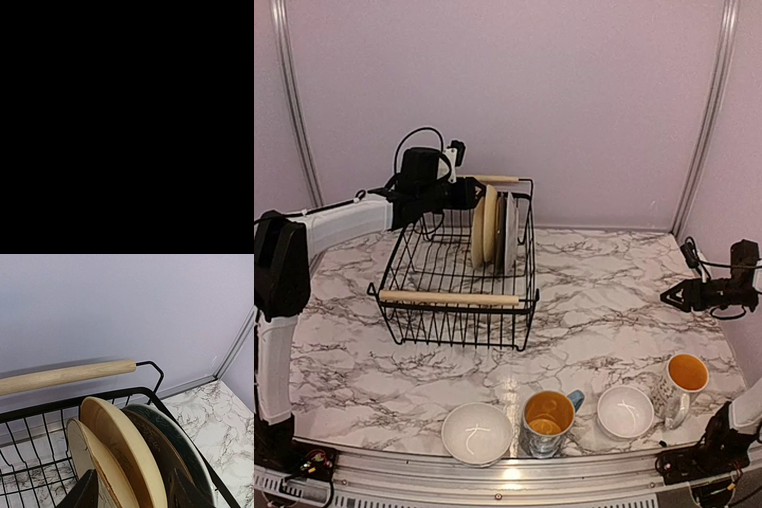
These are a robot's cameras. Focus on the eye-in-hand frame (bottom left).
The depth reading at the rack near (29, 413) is 20.7 centimeters.
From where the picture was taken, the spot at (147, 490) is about 11.8 centimeters away.
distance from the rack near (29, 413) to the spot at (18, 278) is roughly 17.2 centimeters
